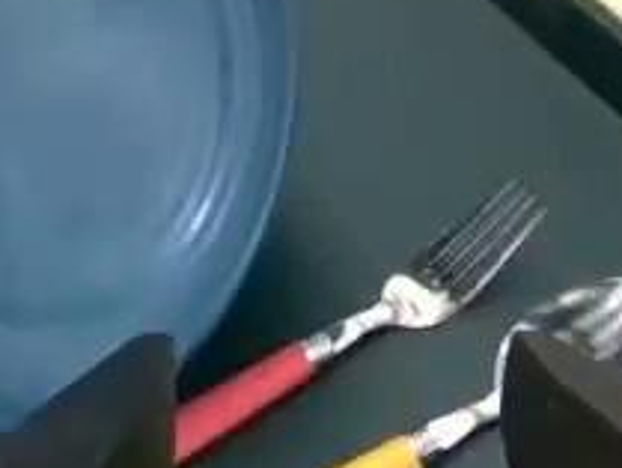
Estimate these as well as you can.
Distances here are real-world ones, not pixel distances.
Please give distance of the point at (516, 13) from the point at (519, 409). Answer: 35.0 centimetres
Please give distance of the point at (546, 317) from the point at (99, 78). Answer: 18.4 centimetres
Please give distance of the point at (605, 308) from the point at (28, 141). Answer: 21.7 centimetres
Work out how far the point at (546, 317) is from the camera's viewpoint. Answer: 33.5 centimetres
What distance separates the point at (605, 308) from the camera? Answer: 32.8 centimetres
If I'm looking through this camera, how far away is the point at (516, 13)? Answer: 42.4 centimetres
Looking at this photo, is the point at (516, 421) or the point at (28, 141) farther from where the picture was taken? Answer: the point at (28, 141)
